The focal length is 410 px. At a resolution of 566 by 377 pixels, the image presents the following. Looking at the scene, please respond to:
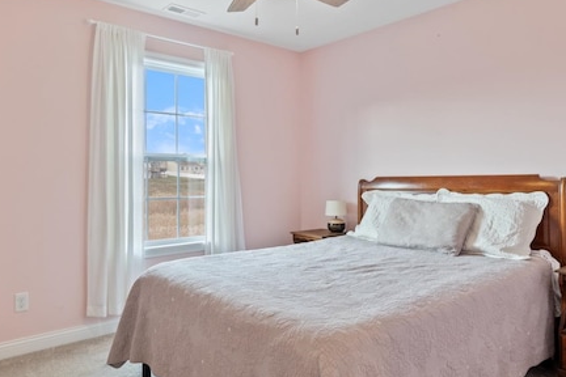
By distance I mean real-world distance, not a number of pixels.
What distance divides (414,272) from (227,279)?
1.00 meters

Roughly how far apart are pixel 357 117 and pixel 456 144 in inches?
41.9

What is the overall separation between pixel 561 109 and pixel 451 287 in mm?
1699

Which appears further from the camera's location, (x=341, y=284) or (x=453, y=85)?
(x=453, y=85)

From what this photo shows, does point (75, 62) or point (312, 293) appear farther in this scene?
point (75, 62)

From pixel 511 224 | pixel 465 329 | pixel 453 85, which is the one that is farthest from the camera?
pixel 453 85

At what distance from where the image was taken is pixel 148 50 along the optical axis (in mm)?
3488

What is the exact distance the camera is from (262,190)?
433 centimetres

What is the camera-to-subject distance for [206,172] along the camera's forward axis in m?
3.85

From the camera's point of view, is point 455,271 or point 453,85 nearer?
point 455,271

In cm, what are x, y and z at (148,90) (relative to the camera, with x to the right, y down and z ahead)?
(-118, -85, 357)

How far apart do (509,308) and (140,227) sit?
2651 millimetres

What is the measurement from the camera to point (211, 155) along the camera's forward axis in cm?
384

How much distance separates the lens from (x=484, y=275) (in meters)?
2.19

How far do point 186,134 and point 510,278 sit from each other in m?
2.80

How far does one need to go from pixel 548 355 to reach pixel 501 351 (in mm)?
659

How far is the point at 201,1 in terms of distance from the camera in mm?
3242

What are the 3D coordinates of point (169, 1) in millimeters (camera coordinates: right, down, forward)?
(-903, -1486, 3238)

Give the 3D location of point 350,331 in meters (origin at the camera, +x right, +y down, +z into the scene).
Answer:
(0.23, 0.50, 1.45)

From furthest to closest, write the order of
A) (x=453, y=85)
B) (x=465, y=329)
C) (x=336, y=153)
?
(x=336, y=153)
(x=453, y=85)
(x=465, y=329)

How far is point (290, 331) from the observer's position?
4.91ft

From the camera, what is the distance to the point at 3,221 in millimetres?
2801

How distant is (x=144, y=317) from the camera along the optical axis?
2.32 m
